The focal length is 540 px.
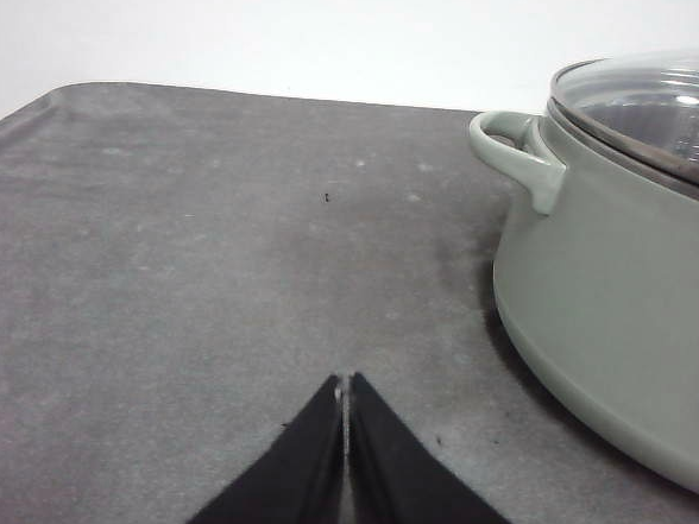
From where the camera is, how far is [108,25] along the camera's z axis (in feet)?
2.214

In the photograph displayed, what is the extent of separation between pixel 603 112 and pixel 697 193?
0.471 feet

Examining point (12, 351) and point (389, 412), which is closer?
point (389, 412)

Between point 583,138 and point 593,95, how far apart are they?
0.095 m

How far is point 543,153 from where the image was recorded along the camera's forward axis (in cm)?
25.2

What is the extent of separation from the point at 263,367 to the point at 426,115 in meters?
0.499

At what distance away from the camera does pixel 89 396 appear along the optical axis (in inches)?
10.67

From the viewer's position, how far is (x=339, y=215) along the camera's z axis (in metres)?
0.450

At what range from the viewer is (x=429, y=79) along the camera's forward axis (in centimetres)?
70.5

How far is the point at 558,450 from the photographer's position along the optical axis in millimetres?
261

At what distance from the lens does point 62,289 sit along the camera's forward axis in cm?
34.0

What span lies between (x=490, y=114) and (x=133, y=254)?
254 millimetres

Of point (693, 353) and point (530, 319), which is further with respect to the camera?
point (530, 319)

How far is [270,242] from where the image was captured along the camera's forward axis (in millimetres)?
405

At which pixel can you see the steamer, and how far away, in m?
(605, 272), 0.222 m

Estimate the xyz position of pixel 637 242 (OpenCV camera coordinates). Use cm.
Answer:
(11.0, -0.7, 20.7)

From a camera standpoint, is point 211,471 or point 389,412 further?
point 211,471

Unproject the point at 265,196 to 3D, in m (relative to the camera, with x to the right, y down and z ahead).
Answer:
(-0.073, -0.057, 0.469)
